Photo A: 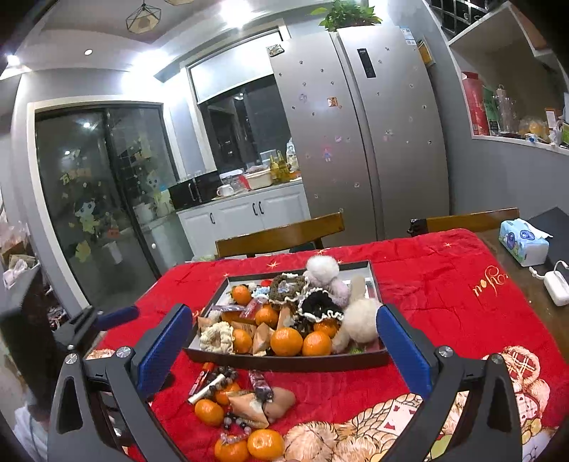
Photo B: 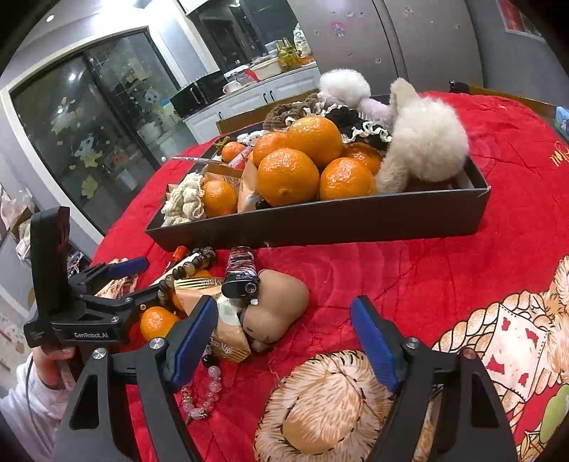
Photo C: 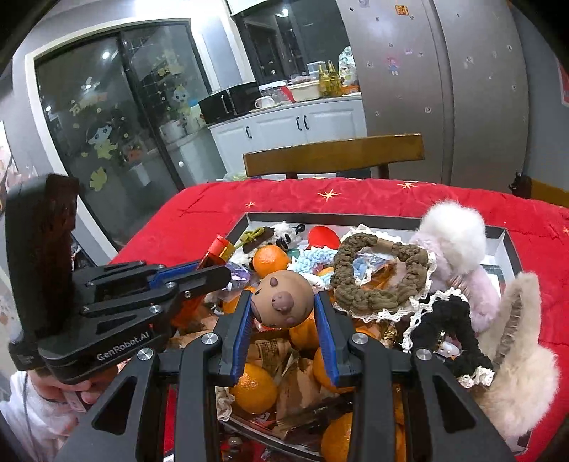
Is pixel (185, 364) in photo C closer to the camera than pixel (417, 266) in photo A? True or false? True
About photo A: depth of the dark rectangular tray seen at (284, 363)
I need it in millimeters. 255
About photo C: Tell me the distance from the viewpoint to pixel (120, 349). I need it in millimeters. 74
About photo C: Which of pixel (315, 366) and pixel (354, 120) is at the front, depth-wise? pixel (315, 366)
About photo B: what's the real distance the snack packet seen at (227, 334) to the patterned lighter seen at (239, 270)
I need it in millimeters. 38
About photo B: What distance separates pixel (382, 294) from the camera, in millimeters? 116
